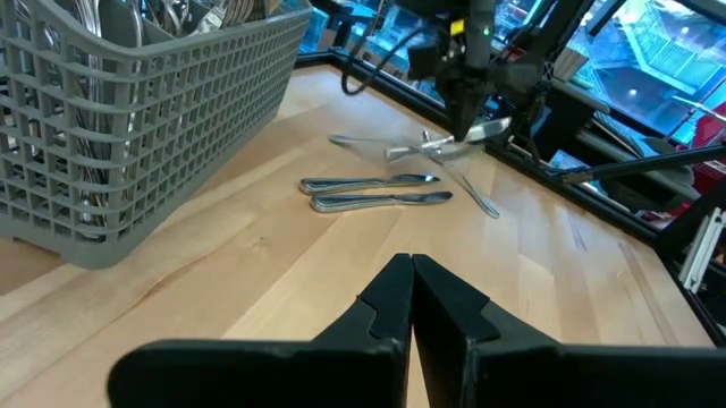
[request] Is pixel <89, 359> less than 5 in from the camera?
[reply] no
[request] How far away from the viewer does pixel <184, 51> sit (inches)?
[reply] 7.2
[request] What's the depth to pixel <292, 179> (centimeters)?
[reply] 36.2
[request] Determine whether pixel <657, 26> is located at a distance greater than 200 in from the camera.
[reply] no
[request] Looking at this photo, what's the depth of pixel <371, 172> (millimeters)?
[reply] 442
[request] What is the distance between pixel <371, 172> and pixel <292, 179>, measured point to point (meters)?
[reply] 0.113
